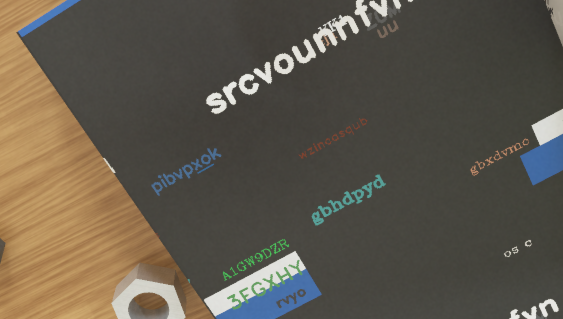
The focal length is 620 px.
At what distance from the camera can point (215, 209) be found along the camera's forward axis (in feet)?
0.679

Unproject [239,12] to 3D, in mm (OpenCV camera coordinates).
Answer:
(-13, -44, 188)

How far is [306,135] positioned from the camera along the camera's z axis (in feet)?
0.664

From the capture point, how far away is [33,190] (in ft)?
0.764

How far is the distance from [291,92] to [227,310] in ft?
0.268

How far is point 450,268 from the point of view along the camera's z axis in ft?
0.734

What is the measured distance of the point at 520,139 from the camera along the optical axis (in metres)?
0.211

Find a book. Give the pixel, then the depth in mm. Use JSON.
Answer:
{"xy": [361, 156], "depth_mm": 207}

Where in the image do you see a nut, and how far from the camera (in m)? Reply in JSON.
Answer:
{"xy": [145, 317], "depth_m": 0.248}

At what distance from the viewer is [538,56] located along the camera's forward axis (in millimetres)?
203

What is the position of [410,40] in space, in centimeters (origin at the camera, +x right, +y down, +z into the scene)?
(4.0, -3.7, 19.6)

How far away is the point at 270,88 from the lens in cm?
19.6

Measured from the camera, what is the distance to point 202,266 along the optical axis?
21.3cm
